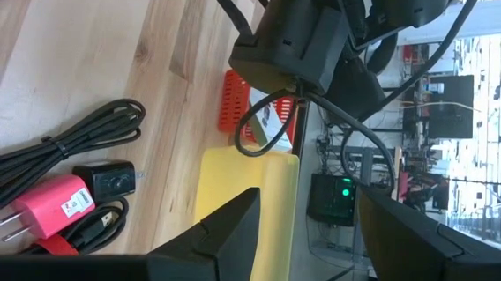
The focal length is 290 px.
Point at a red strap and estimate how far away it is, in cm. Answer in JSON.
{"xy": [56, 244], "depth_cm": 21.9}
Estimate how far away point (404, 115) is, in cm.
316.6
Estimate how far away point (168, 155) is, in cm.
33.9
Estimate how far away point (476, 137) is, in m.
3.205
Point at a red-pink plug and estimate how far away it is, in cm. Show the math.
Location: (57, 203)
Endpoints: (30, 189), (56, 232)
Span in pixels = √((56 − 30)² + (232 − 189)²) = 50 px
True span ≈ 3.7 cm
Distance from the camera = focal length × true span ÷ span in pixels = 290 × 3.7 ÷ 50 = 21.5 cm
